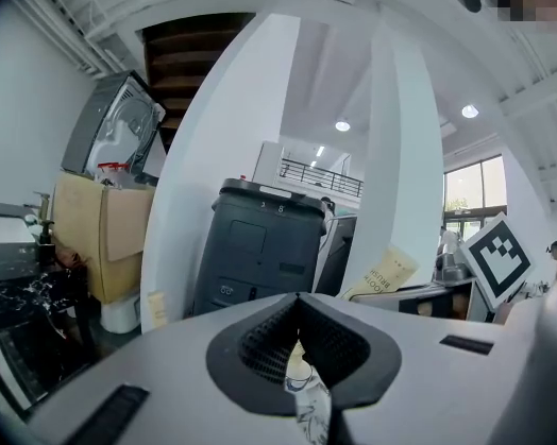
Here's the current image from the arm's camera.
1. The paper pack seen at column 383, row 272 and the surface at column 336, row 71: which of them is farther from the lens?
surface at column 336, row 71
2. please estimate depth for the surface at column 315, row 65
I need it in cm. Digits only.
305.2
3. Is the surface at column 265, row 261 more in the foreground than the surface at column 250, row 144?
Yes.
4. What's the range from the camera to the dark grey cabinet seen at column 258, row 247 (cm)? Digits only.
68.4
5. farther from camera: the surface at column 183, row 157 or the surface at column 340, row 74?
surface at column 340, row 74
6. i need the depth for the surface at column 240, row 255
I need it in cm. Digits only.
68.1
